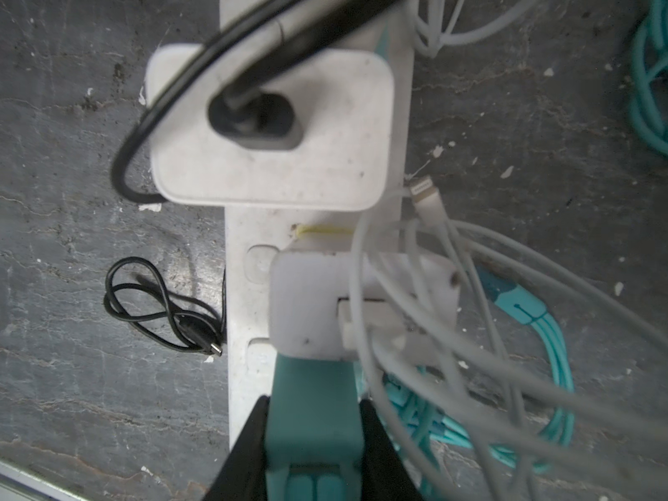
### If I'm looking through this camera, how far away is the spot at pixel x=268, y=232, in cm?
About 12 cm.

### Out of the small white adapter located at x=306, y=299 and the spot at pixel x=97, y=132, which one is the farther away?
The spot at pixel x=97, y=132.

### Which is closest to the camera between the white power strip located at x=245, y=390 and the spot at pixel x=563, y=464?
The white power strip located at x=245, y=390.

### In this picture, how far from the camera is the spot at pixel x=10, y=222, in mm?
About 151 mm.

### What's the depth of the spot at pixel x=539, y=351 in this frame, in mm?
About 165 mm.

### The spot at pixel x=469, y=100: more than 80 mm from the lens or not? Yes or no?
Yes.

